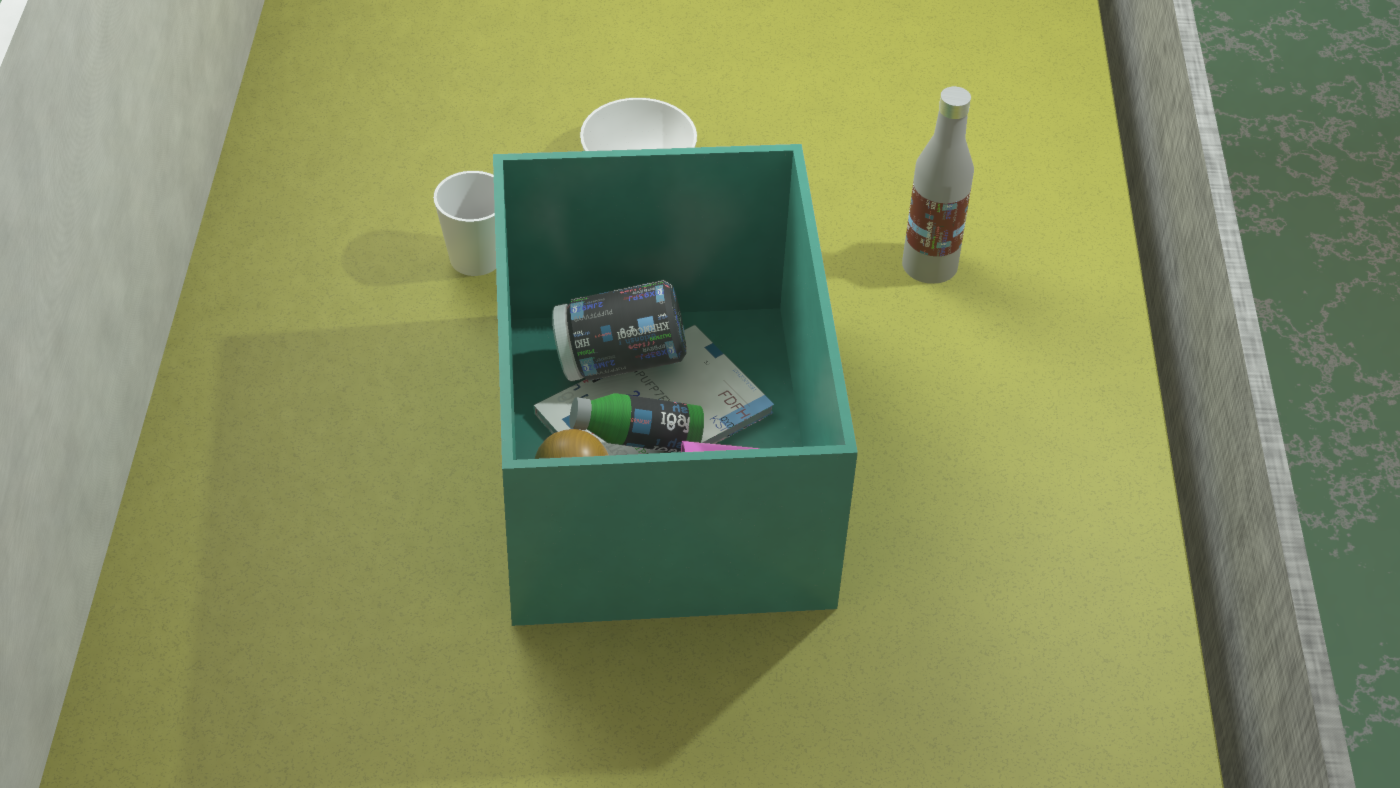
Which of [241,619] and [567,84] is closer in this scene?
[241,619]

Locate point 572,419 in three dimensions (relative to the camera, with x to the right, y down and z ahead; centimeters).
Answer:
(-12.1, 2.4, 198.7)

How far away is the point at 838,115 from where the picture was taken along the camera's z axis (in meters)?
2.414

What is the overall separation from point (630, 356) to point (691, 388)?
81 mm

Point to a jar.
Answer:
[619, 331]

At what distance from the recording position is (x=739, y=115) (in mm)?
2408

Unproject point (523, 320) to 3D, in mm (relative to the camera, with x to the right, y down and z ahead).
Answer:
(-183, -76, 2169)

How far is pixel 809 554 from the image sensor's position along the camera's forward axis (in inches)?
73.56

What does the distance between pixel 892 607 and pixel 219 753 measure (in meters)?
0.617

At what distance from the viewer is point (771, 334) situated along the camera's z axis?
7.108ft

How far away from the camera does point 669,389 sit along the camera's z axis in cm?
209.1

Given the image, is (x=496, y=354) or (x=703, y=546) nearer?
(x=703, y=546)

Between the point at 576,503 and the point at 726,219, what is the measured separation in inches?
16.80

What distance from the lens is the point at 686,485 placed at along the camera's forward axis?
178.3 centimetres

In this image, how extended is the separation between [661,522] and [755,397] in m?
0.305

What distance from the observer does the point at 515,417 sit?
2077mm

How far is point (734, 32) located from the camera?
8.245 feet

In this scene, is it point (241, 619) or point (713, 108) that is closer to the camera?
point (241, 619)
